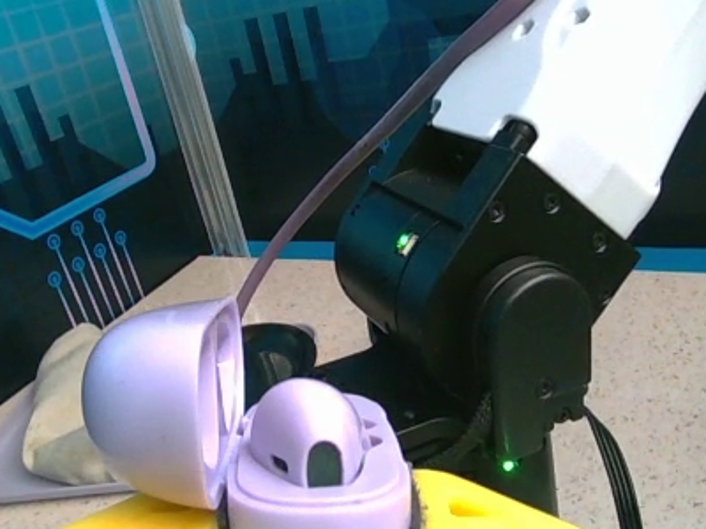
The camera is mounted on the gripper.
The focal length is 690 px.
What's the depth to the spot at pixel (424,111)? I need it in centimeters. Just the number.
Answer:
23
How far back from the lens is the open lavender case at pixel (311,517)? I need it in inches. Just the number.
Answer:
3
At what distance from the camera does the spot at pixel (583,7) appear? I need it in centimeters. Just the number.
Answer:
19
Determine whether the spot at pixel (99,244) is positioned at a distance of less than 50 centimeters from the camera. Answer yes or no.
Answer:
No
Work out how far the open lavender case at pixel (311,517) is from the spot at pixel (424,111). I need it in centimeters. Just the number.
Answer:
18
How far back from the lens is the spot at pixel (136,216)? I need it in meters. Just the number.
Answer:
0.87
